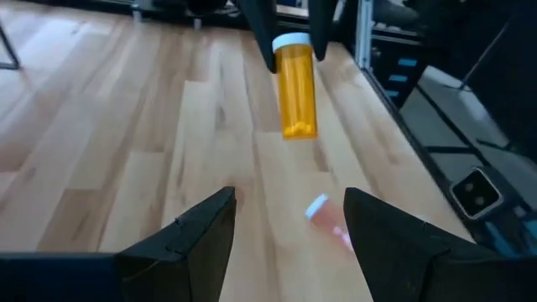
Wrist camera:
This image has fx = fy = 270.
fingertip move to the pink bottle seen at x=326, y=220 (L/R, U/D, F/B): Right by 4.6 cm, down by 9.9 cm and forward by 13.5 cm
